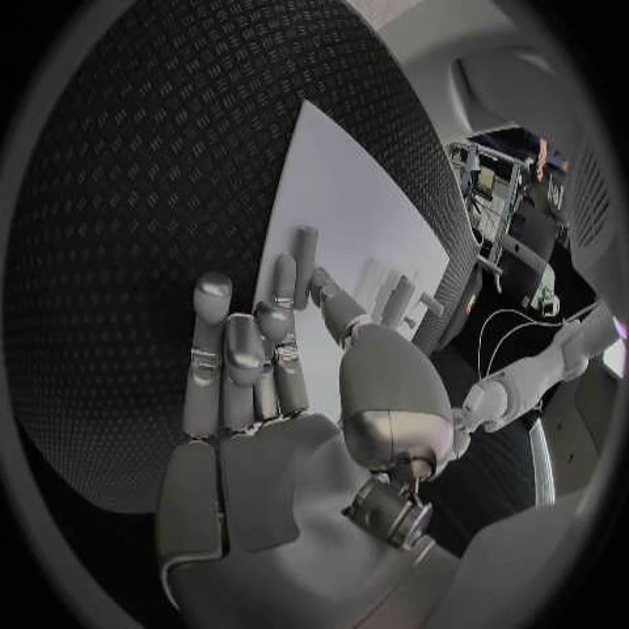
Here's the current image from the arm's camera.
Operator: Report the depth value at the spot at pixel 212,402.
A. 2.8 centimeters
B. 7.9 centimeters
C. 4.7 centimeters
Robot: B
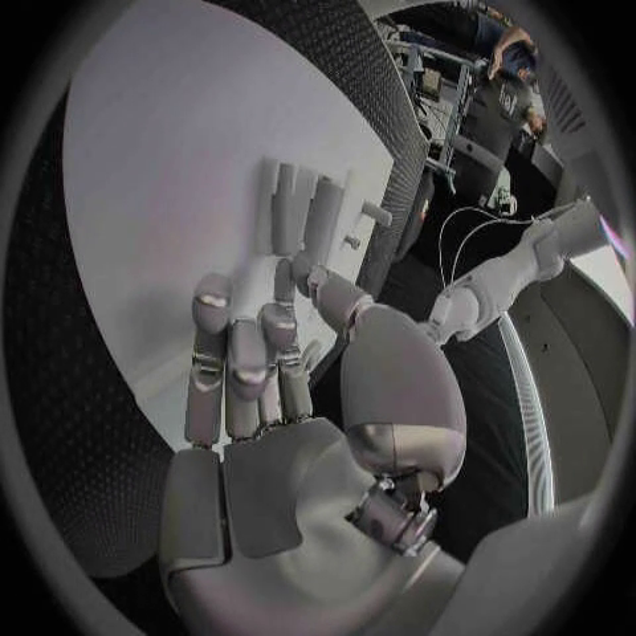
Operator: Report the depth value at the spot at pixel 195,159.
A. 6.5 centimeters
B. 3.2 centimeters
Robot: A
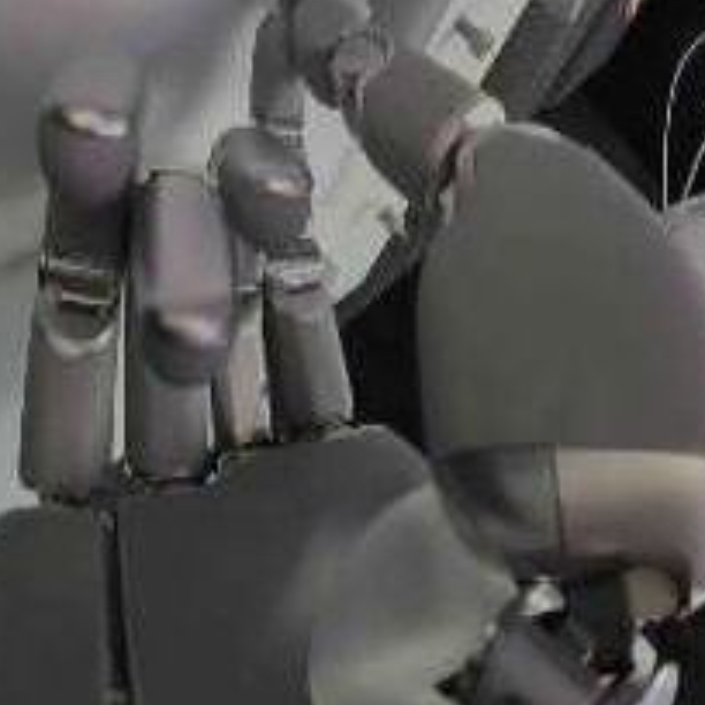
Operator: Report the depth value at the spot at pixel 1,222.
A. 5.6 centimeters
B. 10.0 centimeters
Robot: B
